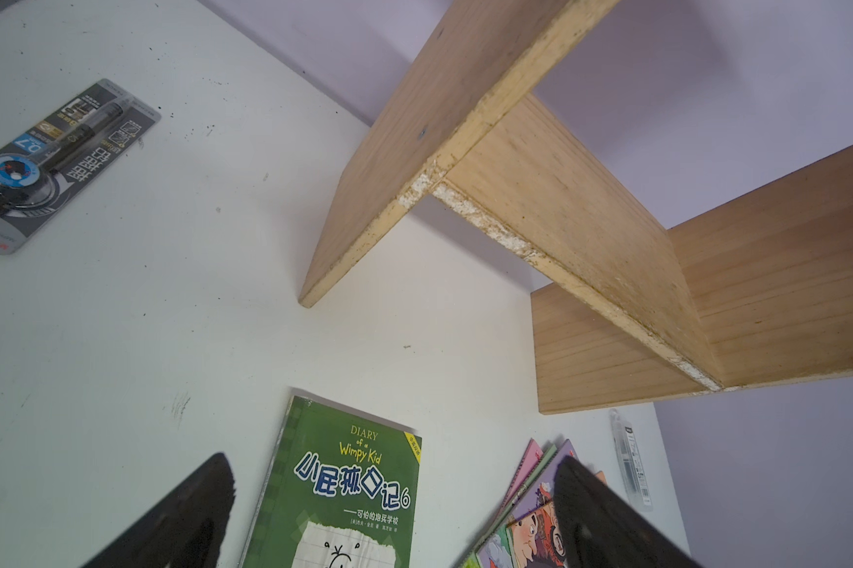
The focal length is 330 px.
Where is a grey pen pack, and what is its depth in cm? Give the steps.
Location: (10, 194)
Opposite edges: (20, 134), (67, 203)
Apparent size = sqrt((67 - 20)^2 + (203 - 134)^2) = 83 px
Actual size ≈ 6.5 cm
Depth = focal length * actual size / apparent size = 330 * 6.5 / 83 = 25.8 cm
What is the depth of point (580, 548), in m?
0.08
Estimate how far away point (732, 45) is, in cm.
41.1
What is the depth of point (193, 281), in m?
0.30
